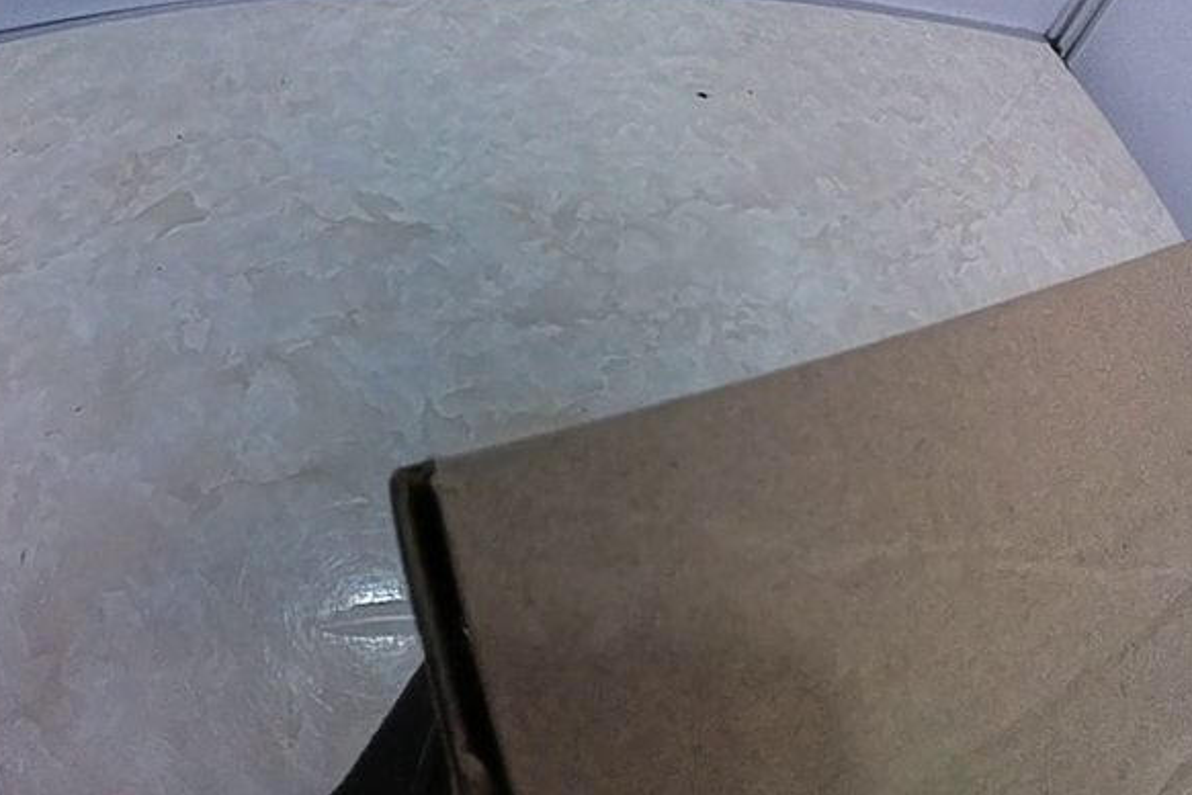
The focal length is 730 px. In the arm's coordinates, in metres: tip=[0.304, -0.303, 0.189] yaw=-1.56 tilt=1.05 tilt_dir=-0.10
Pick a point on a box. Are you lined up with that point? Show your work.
Box: at (910, 562)
Spot straight below the gripper: (572, 664)
Offset right in the image ~ 0.028 m
Offset up in the image ~ 0.005 m
Image right, in the arm's axes = (cos(yaw), sin(yaw)) = (cos(-1.56), sin(-1.56)) = (0.011, -1.000)
Image up, in the arm's axes = (-sin(yaw), cos(yaw)) = (1.000, 0.011)
Move = offset right * image right + offset up * image up = 0.028 * (0.011, -1.000) + 0.005 * (1.000, 0.011) = (0.005, -0.028) m
New position = tip + move = (0.304, -0.303) + (0.005, -0.028) = (0.309, -0.331) m
Length of the move = sqrt(0.005**2 + (-0.028)**2) = 0.028 m
Lined up (within 0.02 m)? 0.028 >= 0.02, so no
